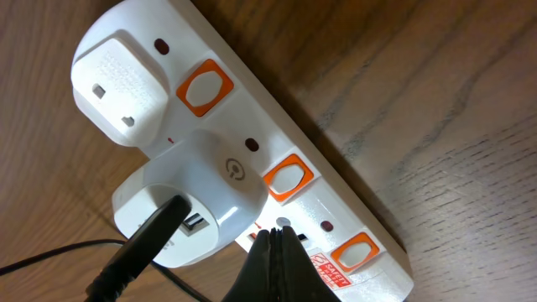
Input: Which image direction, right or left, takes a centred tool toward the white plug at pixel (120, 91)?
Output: left
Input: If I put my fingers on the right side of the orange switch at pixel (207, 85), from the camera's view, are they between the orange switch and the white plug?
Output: no
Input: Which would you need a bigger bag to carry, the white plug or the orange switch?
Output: the white plug
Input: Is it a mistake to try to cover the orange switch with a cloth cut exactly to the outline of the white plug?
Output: no
